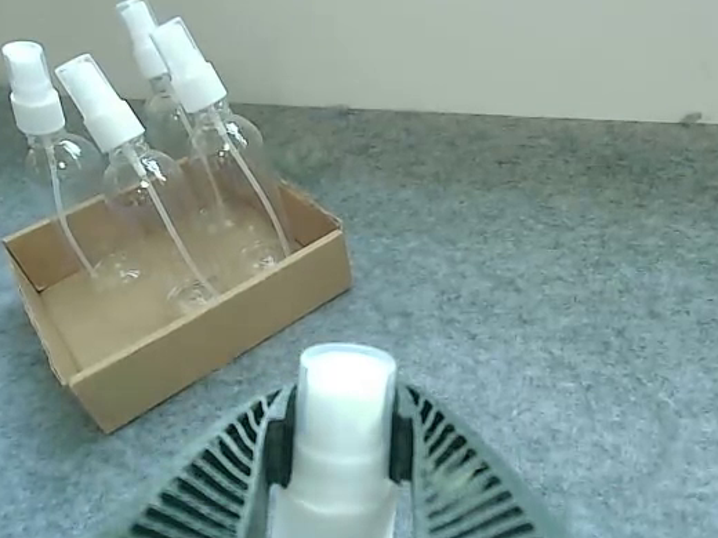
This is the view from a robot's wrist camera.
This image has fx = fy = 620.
direct distance the box at (222, 337)–the spot at pixel (108, 460) ... 8 cm.
measured depth of the spot at pixel (710, 453) ... 25 cm.
spatial distance the spot at pixel (24, 341) to the spot at pixel (148, 213) ... 13 cm.
